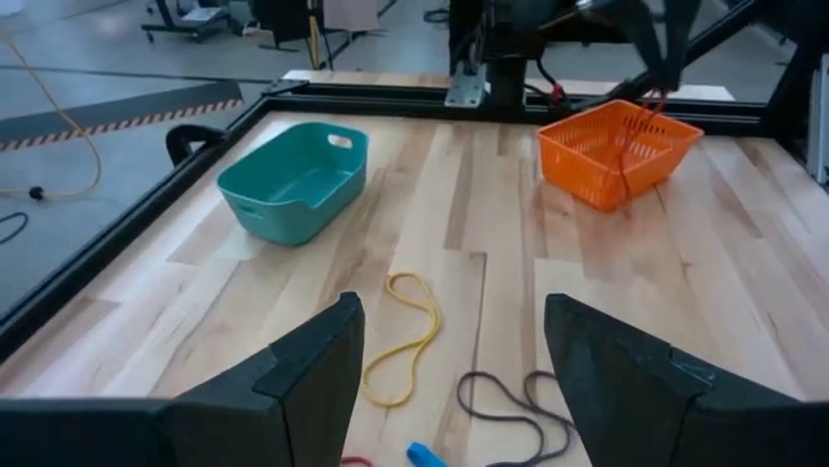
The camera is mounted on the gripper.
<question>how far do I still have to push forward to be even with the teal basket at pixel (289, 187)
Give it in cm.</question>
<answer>38.7 centimetres.</answer>
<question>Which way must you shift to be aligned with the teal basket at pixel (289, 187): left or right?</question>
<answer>Left.</answer>
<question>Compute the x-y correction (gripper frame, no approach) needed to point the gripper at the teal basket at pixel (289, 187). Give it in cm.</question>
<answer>Left 16.3 centimetres, down 5.8 centimetres.</answer>
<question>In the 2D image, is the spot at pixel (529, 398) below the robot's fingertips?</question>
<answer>Yes.</answer>
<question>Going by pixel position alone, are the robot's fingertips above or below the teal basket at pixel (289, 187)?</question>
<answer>Below.</answer>
